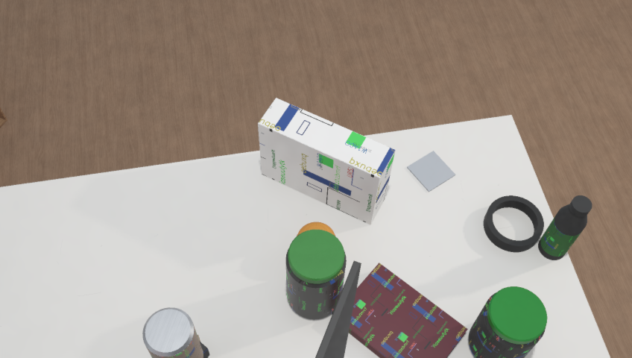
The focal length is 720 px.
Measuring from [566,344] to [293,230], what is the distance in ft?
1.543

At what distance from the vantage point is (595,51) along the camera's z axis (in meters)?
2.695

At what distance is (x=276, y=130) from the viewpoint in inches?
44.40

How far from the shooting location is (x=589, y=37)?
273.2 cm

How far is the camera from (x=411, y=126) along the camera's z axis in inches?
98.16

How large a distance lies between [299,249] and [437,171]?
36.4cm

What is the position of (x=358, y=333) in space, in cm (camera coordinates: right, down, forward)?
(6.6, 23.6, 109.6)

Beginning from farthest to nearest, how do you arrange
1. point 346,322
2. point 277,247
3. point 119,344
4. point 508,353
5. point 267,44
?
1. point 267,44
2. point 277,247
3. point 119,344
4. point 508,353
5. point 346,322

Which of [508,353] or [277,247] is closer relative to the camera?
[508,353]

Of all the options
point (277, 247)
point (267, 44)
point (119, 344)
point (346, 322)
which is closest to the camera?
point (346, 322)

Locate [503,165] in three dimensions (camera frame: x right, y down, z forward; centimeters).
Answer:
(33.7, -2.5, 128.7)

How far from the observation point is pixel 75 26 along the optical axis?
2.698 meters

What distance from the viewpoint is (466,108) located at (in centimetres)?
254.0

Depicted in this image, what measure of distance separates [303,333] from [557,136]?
1664mm

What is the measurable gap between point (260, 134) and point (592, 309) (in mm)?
1434

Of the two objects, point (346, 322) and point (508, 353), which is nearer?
point (346, 322)

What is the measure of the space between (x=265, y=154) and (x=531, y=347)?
51.3 cm

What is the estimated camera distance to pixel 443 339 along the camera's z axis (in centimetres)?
109.4

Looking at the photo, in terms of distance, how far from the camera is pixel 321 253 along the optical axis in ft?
3.351

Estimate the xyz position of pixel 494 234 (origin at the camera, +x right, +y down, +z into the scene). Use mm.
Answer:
(295, 92, 1186)

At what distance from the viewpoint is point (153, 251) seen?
1181 millimetres

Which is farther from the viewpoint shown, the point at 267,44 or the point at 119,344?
the point at 267,44

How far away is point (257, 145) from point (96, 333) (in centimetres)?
138.3
